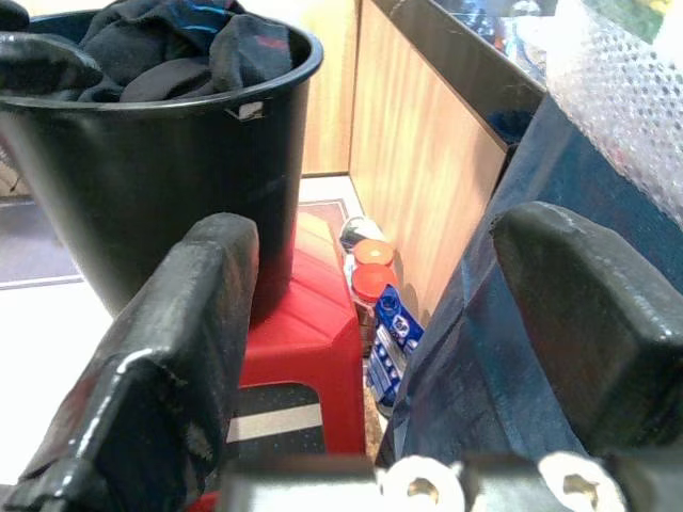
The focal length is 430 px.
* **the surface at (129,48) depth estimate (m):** 0.33
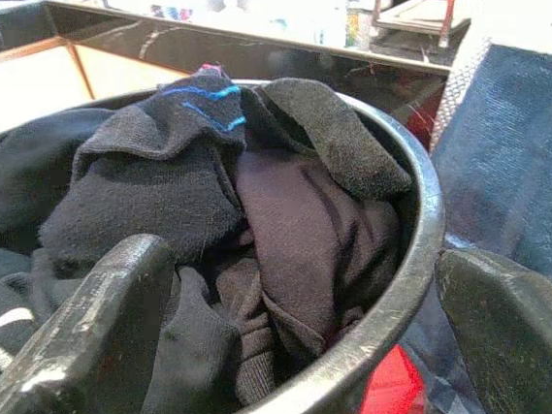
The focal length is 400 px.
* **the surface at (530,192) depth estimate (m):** 0.36
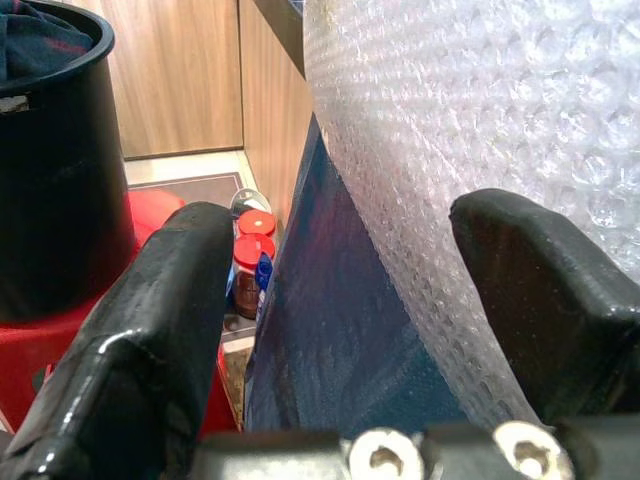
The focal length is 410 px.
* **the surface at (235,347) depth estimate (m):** 0.93
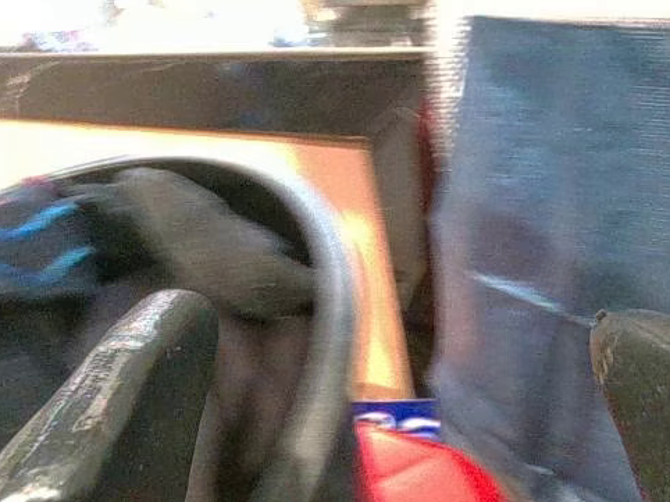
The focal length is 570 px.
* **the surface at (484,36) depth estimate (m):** 0.36
